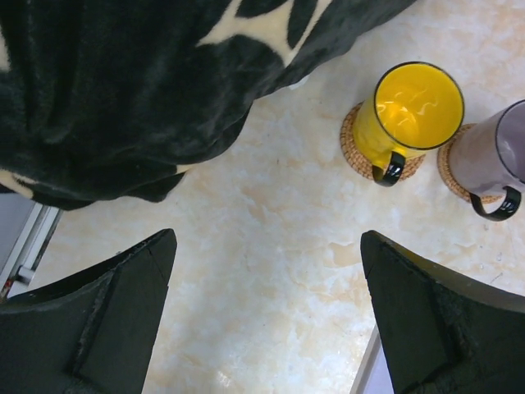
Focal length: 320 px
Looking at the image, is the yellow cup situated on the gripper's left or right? Pretty sure it's right.
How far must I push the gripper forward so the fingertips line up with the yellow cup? It's 240 mm.
